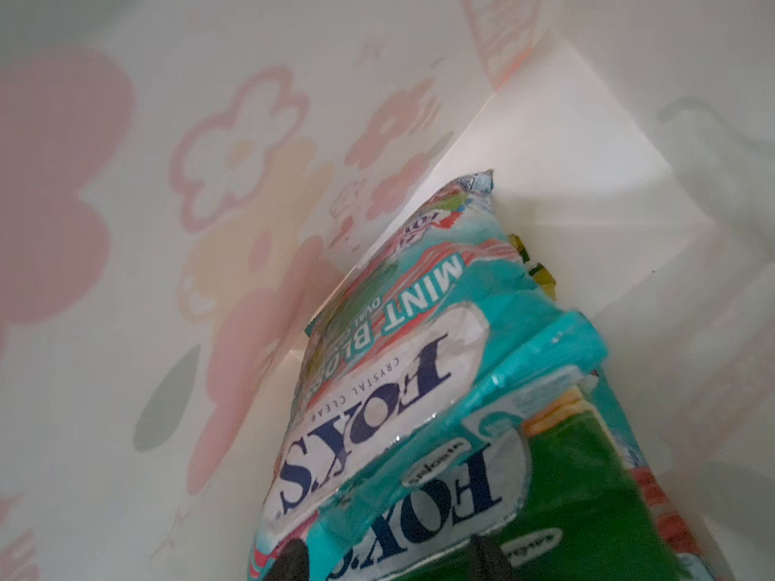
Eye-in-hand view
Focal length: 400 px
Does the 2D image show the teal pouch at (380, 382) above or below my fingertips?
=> above
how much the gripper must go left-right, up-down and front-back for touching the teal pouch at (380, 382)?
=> 0.001 m to the left, 0.016 m up and 0.047 m forward
